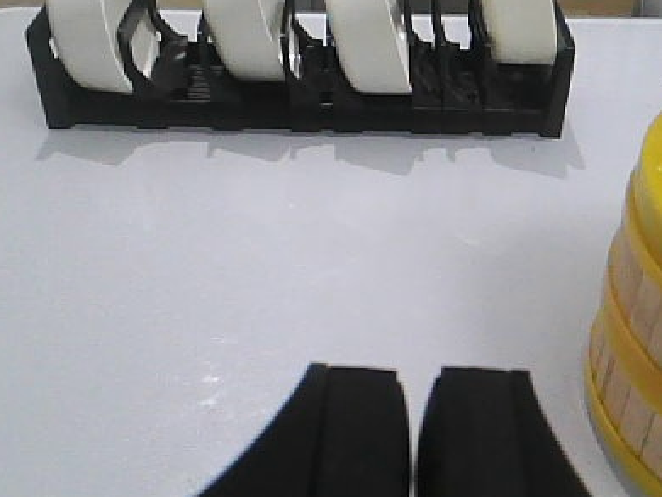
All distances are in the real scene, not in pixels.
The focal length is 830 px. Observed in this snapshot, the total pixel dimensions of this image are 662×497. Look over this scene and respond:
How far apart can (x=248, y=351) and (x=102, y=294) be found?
0.339ft

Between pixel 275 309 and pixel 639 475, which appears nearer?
pixel 639 475

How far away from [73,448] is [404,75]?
354mm

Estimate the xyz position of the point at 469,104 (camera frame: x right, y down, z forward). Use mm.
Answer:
(109, -114, 651)

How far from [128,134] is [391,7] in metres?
0.22

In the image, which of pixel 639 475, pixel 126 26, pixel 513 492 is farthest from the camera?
pixel 126 26

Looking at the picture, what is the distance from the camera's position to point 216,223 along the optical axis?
57.5cm

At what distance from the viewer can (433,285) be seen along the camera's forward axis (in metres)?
0.52

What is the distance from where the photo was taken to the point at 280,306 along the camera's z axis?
50.9 cm

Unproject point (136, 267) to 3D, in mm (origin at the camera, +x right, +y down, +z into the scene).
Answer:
(-121, 12, 540)

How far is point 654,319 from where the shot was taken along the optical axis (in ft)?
1.16

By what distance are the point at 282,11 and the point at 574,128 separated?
10.11 inches

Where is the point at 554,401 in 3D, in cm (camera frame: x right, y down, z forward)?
(12.1, 8.3, 44.5)

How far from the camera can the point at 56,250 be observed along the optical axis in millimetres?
554

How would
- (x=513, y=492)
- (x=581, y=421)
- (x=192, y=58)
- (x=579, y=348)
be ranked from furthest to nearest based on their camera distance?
(x=192, y=58), (x=579, y=348), (x=581, y=421), (x=513, y=492)

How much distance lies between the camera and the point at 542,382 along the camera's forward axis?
45.6cm

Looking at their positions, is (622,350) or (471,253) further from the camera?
(471,253)

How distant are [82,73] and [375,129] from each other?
222 mm

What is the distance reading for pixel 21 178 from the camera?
0.61 m

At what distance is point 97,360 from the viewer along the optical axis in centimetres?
47.7

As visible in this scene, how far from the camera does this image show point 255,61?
2.093 feet

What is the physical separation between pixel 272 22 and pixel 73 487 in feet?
1.21

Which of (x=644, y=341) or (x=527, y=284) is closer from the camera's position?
(x=644, y=341)
